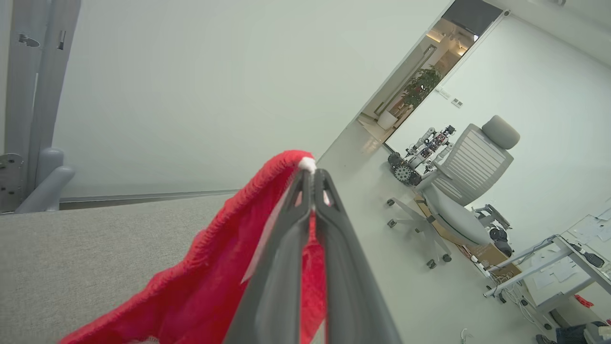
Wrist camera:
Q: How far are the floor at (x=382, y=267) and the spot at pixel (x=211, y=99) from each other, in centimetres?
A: My estimate is 120.2 centimetres.
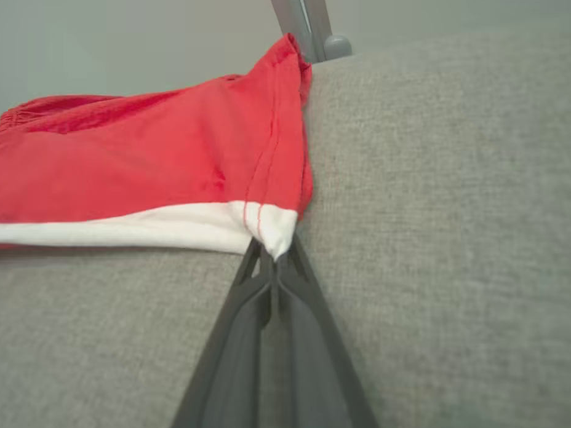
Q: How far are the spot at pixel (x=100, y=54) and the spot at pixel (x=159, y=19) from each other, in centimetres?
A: My estimate is 15.7 centimetres.
